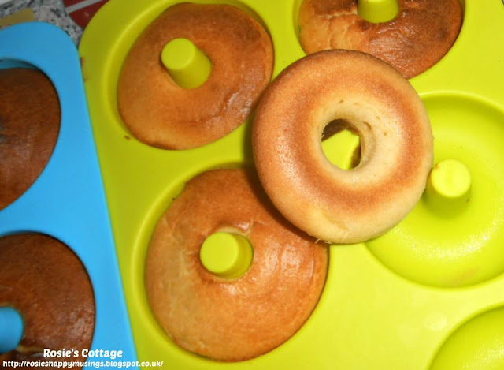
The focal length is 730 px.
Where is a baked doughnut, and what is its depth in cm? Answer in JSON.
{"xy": [377, 132], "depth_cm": 29.0}
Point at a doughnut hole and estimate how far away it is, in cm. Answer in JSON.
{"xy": [226, 254], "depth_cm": 31.1}
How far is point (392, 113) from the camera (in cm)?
28.6
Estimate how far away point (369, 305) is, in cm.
31.6
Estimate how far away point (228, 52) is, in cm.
37.0
